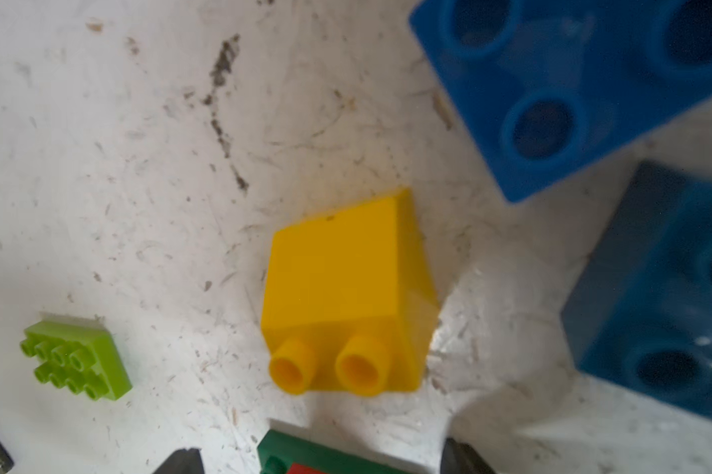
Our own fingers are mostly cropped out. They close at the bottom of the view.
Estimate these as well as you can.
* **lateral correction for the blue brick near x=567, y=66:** Right: 3.3 cm
